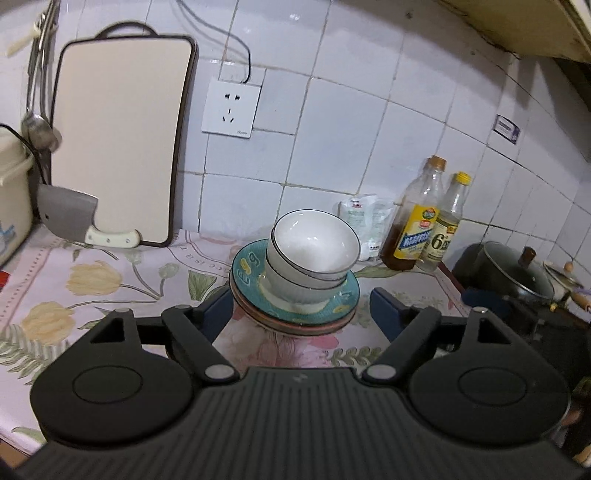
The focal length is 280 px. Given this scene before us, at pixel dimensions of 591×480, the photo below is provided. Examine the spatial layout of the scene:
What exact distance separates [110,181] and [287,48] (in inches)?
14.87

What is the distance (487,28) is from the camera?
1.154 feet

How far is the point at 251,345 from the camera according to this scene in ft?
1.11

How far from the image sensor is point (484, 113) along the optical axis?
0.49 metres

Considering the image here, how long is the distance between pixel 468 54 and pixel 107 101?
0.71m

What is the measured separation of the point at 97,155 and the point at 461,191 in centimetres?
73.9

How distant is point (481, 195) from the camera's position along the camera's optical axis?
2.008 ft

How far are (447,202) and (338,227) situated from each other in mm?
328

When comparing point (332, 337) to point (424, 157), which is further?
point (424, 157)

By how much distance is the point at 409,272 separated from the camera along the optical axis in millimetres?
585

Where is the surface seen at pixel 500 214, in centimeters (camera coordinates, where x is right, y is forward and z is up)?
(60.4, 65.9, 4.0)

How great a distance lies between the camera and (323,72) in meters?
0.42

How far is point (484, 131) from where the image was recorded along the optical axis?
0.52m

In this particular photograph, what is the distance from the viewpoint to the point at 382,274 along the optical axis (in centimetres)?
56.0

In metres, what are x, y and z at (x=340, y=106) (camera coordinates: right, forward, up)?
(0.075, 0.454, 0.216)

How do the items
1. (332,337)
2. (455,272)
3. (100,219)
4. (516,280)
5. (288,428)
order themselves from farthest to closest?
1. (455,272)
2. (516,280)
3. (100,219)
4. (332,337)
5. (288,428)

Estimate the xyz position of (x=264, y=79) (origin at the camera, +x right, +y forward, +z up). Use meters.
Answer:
(-0.055, 0.410, 0.247)

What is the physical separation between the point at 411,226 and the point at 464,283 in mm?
283

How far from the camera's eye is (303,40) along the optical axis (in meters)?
0.38

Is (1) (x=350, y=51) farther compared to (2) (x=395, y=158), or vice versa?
(2) (x=395, y=158)

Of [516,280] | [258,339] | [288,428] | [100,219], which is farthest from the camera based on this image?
[516,280]

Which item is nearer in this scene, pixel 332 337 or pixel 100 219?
pixel 332 337

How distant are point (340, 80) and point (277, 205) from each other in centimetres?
26.3
